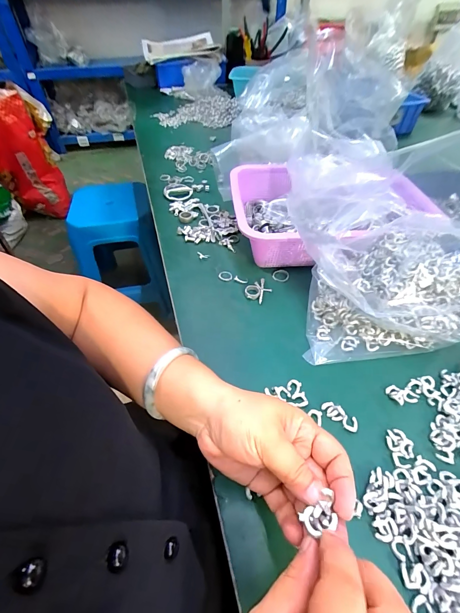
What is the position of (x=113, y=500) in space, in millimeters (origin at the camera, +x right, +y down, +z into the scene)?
(-66, 109, 165)

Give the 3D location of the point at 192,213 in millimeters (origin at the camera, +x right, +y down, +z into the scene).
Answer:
(-70, -173, 544)

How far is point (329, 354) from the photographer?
1.144 ft

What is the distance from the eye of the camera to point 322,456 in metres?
0.210

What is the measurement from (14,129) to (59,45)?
88.2 cm

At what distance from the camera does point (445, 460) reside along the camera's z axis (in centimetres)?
27.3

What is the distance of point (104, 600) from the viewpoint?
0.449 feet

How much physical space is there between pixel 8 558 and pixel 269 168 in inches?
21.56

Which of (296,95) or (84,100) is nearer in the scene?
(296,95)

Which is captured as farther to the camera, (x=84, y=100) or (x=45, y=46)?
(x=84, y=100)

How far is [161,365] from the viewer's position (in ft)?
0.835

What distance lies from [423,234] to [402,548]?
333 mm

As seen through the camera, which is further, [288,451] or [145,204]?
[145,204]

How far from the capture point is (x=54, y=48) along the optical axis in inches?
74.83

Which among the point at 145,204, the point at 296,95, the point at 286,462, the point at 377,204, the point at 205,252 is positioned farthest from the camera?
the point at 145,204

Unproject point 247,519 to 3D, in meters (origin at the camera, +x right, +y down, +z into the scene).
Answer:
(0.015, 0.178, 0.245)

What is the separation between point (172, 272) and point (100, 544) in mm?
346

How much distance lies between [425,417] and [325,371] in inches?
4.16

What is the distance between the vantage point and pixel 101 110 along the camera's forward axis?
2270mm

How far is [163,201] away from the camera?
1.895ft

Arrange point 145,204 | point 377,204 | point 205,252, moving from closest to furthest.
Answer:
point 377,204 < point 205,252 < point 145,204

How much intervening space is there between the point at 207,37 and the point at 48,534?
1502mm

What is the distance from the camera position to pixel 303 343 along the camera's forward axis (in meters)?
0.363
